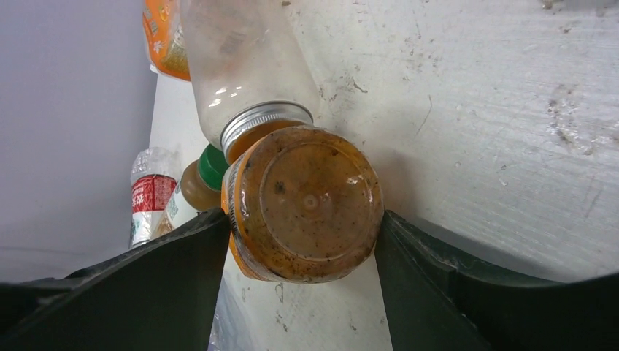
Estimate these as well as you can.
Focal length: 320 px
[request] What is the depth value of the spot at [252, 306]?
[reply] 26.2 centimeters
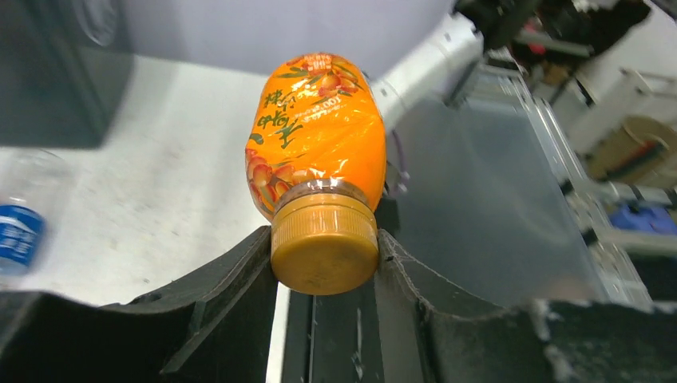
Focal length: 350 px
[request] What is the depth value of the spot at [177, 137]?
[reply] 61.1 centimeters
